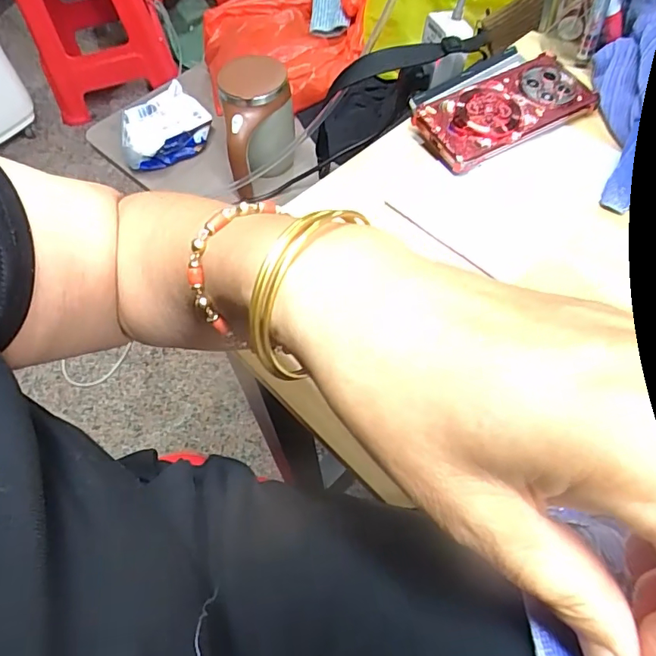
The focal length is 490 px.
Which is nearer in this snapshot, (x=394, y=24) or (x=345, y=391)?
(x=345, y=391)

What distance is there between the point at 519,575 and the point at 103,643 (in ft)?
0.372

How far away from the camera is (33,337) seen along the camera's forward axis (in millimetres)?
210

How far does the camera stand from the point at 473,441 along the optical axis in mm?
103

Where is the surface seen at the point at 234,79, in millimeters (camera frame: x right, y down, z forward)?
(-116, -307, 604)

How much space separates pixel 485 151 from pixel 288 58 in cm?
44.0

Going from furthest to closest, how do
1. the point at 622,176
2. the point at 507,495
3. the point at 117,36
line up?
the point at 117,36 > the point at 622,176 > the point at 507,495

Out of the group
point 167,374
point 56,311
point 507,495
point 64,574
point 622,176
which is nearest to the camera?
point 507,495

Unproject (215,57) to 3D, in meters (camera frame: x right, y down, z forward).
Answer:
(-0.185, -0.445, 0.804)

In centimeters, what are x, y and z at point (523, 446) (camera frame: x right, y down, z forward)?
(3.9, 2.4, 9.8)

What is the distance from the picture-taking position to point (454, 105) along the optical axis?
1.461ft

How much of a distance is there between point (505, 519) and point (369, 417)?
0.126 feet

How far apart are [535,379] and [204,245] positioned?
0.449 ft

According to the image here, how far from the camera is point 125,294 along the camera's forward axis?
24.2 centimetres

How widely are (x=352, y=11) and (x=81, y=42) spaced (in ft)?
4.970

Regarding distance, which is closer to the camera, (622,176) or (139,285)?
(139,285)

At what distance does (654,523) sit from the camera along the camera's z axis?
9.0 centimetres

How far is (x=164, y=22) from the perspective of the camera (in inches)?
66.92

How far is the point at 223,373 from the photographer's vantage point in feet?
3.764

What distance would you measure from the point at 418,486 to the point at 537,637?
0.213 ft

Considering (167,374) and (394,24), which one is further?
(167,374)

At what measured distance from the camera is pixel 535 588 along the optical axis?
0.383 feet

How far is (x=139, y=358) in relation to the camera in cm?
117.3
